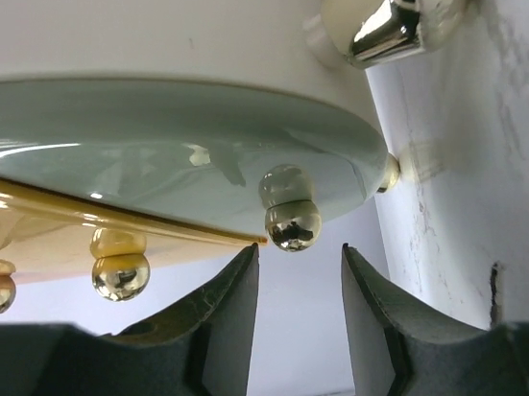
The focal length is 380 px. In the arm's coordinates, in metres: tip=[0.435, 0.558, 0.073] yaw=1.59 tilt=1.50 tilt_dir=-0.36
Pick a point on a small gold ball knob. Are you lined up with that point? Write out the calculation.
Small gold ball knob: pixel (120, 277)
Spot straight below the gripper: (300, 251)
Gap right in the picture: about -0.006 m
Gap up in the picture: about 0.004 m
Picture right, in the arm's axes = (cos(yaw), sin(yaw)) = (cos(1.59), sin(1.59)) = (-0.019, 1.000)
Picture up, in the arm's axes = (-sin(yaw), cos(yaw)) = (-1.000, -0.019)
Move = gap right * picture right + gap up * picture up = -0.006 * (-0.019, 1.000) + 0.004 * (-1.000, -0.019) = (-0.004, -0.006) m
Goal = tip + move = (0.435, 0.558) + (-0.004, -0.006) = (0.431, 0.552) m
Distance to move = sqrt((-0.004)^2 + (-0.006)^2) = 0.007 m
Lined up (within 0.02 m)? 0.007 < 0.02, so yes
